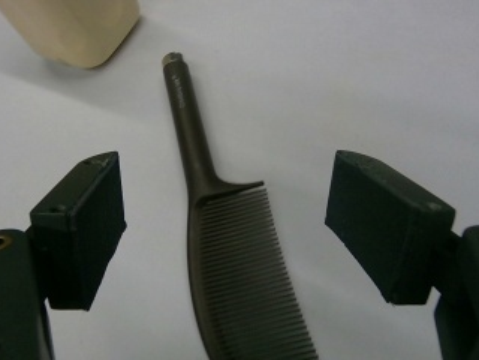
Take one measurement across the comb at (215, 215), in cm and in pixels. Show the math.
Physical size ≈ 4.8 cm
Opposite edges: (187, 224), (267, 199)
Size in the image = √((267 - 187)² + (224 - 199)²) = 84 px
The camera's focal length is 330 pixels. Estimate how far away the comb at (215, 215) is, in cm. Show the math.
Distance = focal length · physical size / size in the image = 330 · 4.8 / 84 = 18.9 cm
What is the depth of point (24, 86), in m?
0.28
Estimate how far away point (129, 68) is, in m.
0.27
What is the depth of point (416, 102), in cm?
20.1
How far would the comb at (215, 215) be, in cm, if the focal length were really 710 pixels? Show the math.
Distance = focal length · physical size / size in the image = 710 · 4.8 / 84 = 40.6 cm
